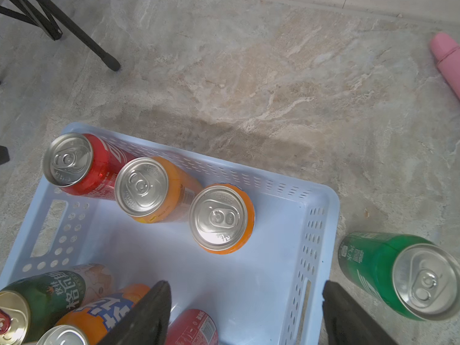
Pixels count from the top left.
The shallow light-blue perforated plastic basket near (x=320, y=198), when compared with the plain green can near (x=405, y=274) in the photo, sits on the left.
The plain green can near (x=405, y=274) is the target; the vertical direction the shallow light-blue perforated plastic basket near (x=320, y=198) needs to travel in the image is down.
